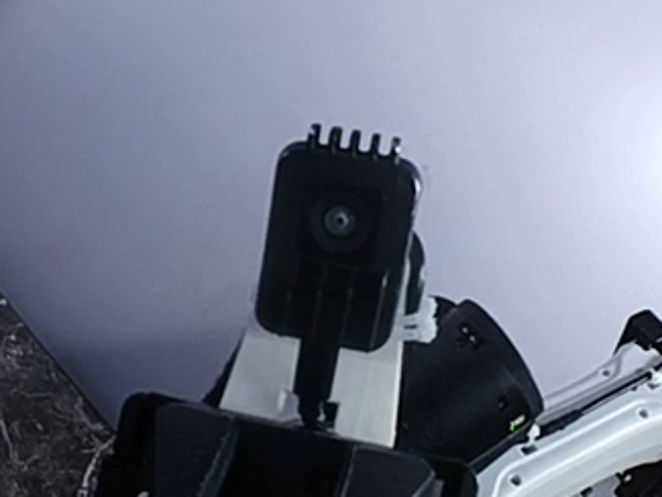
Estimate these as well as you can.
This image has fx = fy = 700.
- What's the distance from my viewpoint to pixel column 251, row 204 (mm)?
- 700mm
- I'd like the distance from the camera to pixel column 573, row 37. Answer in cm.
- 67.2cm
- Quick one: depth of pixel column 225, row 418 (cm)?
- 16.7cm
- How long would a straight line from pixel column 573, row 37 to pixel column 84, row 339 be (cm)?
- 60.6cm
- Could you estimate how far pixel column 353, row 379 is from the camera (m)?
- 0.196m
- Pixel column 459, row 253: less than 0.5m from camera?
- nope
